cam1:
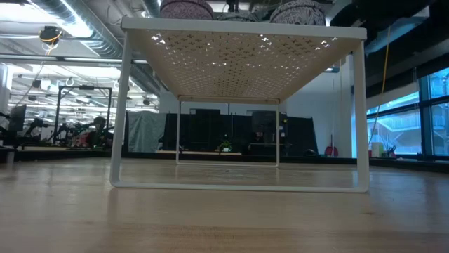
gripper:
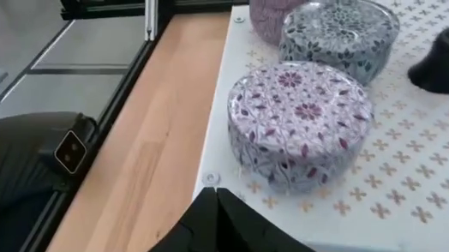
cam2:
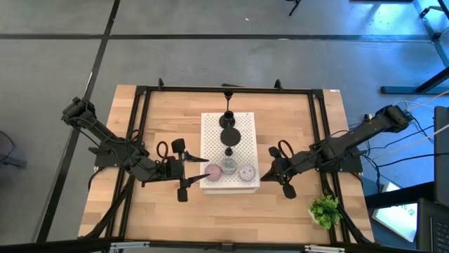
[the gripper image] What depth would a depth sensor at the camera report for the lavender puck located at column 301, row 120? 4.5 in
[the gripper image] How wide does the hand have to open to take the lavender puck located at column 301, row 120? 2.3 in
